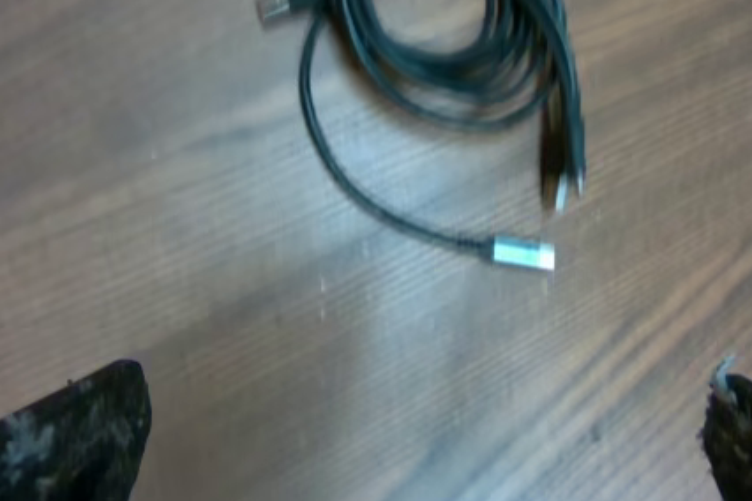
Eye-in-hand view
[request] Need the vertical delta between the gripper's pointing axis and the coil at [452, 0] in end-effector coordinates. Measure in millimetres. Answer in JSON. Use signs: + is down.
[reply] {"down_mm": -36}
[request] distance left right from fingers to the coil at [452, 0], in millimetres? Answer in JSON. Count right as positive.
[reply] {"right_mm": 8}
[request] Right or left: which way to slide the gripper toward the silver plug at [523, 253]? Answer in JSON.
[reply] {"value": "right"}
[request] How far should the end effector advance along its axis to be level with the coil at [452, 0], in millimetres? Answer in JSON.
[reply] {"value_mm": 210}
